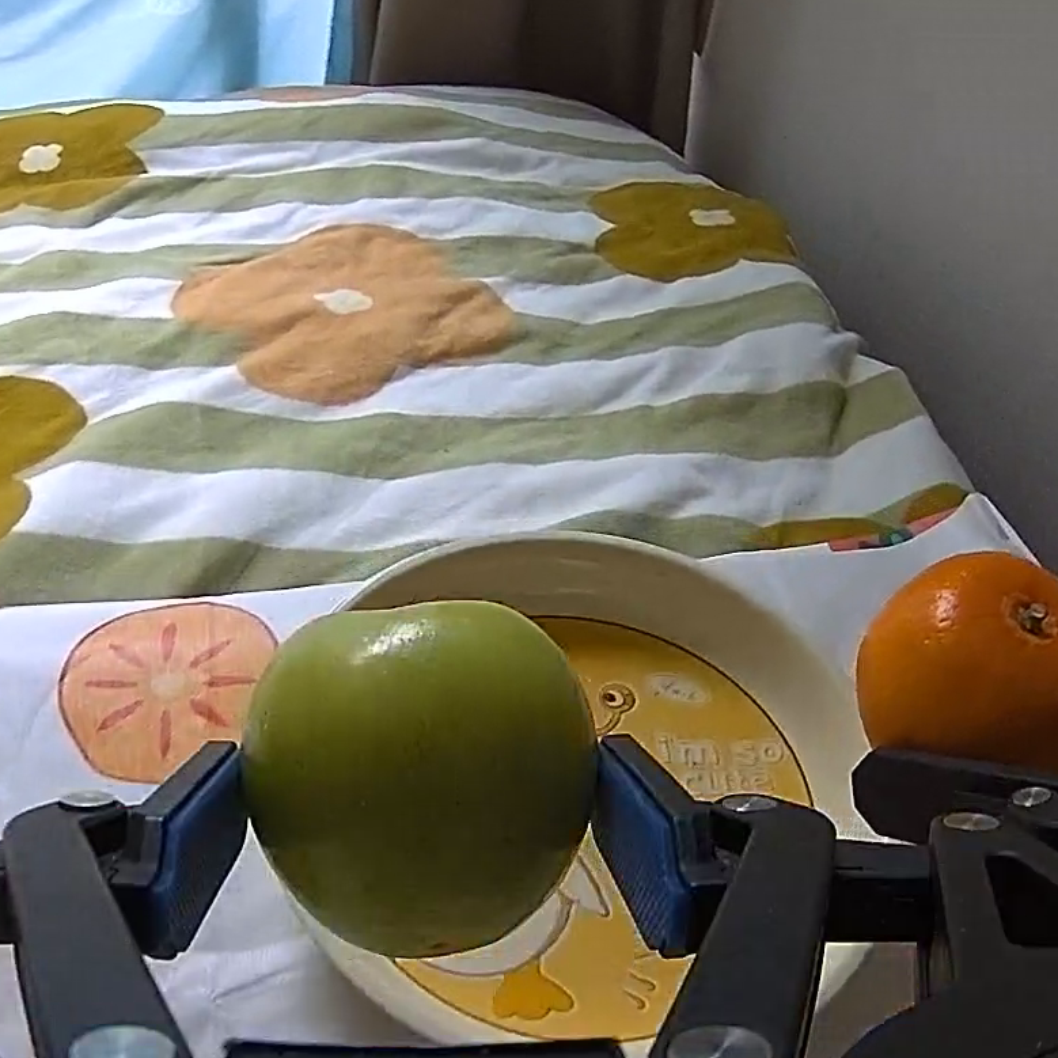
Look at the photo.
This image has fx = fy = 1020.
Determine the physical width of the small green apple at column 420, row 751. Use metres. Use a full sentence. A gripper closing on the small green apple at column 420, row 751 needs an opening of about 0.048 m.
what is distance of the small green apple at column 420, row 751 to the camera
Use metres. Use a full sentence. From the lens, the small green apple at column 420, row 751 is about 0.125 m away.
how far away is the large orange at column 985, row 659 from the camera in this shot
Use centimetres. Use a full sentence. Seen from the camera, the large orange at column 985, row 659 lies at a depth of 16.8 cm.
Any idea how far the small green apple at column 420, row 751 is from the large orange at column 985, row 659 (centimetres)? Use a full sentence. Measured in 3D, the distance from the small green apple at column 420, row 751 to the large orange at column 985, row 659 is 11.4 cm.
